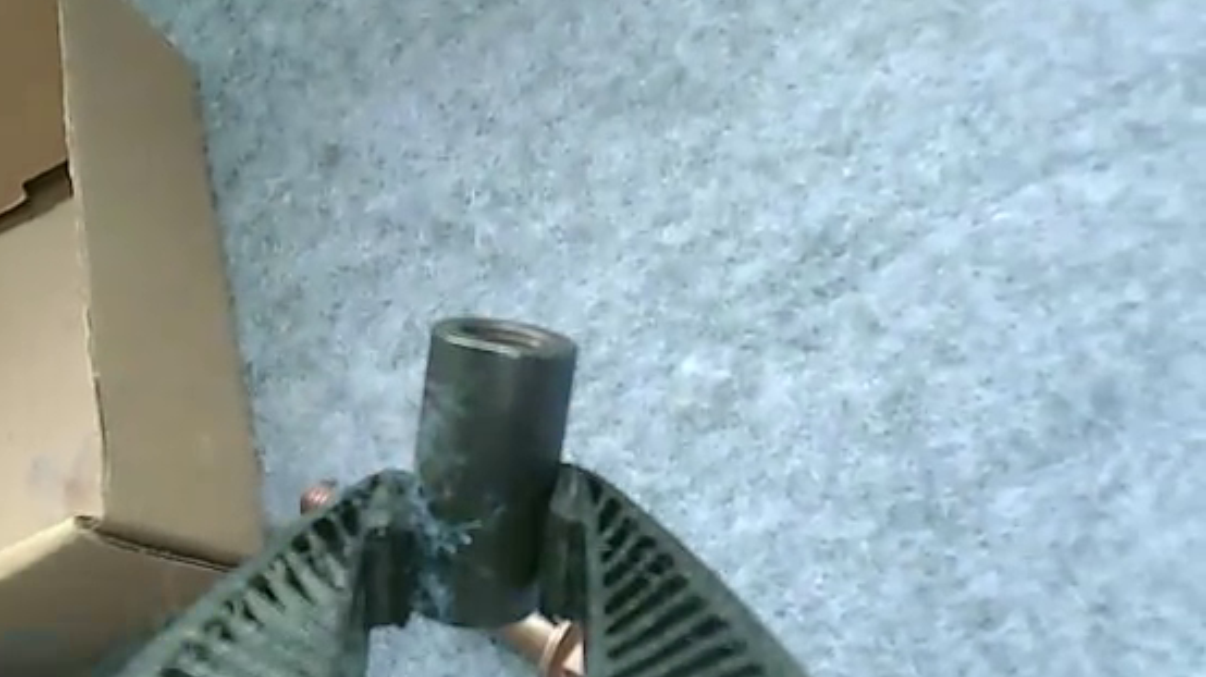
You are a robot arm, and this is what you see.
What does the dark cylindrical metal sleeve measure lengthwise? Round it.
About 4 centimeters
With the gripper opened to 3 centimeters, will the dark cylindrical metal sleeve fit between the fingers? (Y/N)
Y
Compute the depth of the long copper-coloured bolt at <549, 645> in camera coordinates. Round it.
About 16 centimeters
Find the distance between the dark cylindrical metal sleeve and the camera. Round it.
About 11 centimeters
